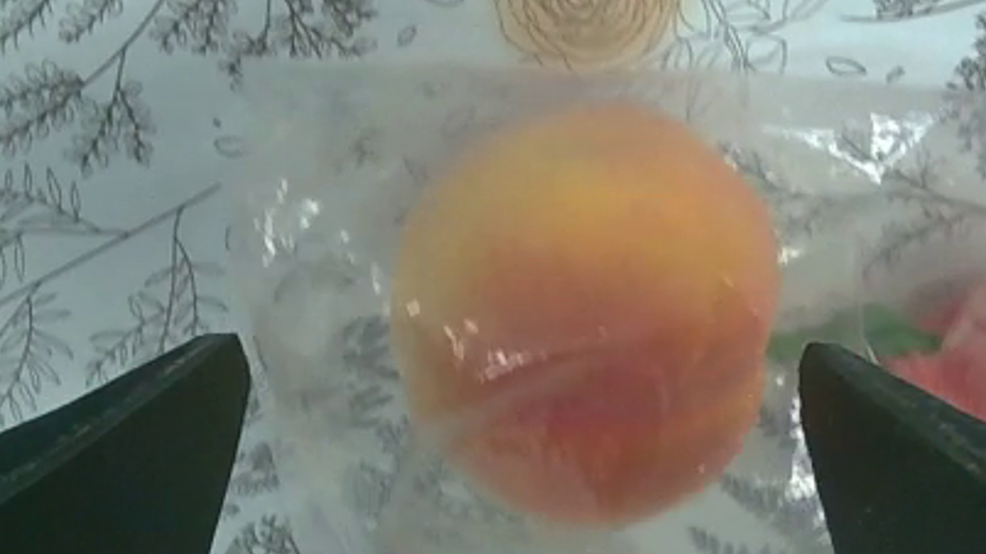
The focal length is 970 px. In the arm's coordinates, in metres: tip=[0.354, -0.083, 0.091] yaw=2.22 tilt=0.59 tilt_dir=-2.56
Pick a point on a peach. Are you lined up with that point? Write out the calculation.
Peach: at (587, 275)
Where the gripper would land: (515, 330)
Offset right in the picture ≈ 0.012 m
Offset up in the picture ≈ 0.010 m
Picture right, in the arm's axes = (cos(yaw), sin(yaw)) = (cos(2.22), sin(2.22)) = (-0.605, 0.797)
Picture up, in the arm's axes = (-sin(yaw), cos(yaw)) = (-0.797, -0.605)
Move = offset right × picture right + offset up × picture up = 0.012 × (-0.605, 0.797) + 0.010 × (-0.797, -0.605) = (-0.015, 0.004) m
New position = tip + move = (0.354, -0.083) + (-0.015, 0.004) = (0.339, -0.079) m
Length of the move = √((-0.015)² + 0.004²) = 0.016 m
Lined up (within 0.02 m)? 0.016 < 0.02, so yes
